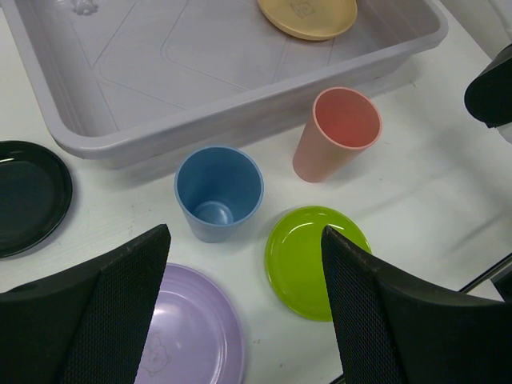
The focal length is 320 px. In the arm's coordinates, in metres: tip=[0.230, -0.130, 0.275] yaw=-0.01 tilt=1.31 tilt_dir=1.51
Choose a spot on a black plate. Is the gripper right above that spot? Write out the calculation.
Black plate: pixel (28, 196)
Where the gripper would land: (211, 293)
Error right in the picture ≈ -0.232 m
Error up in the picture ≈ 0.108 m
Picture right, in the arm's axes = (cos(yaw), sin(yaw)) = (cos(-0.01), sin(-0.01)) = (1.000, -0.010)
Picture up, in the arm's axes = (-sin(yaw), cos(yaw)) = (0.010, 1.000)
Move = error right × picture right + error up × picture up = -0.232 × (1.000, -0.010) + 0.108 × (0.010, 1.000) = (-0.231, 0.110) m
New position = tip + move = (0.230, -0.130) + (-0.231, 0.110) = (-0.001, -0.020) m
Distance to move = √((-0.231)² + 0.110²) = 0.256 m
Lined up (within 0.02 m)? 0.256 ≥ 0.02, so no
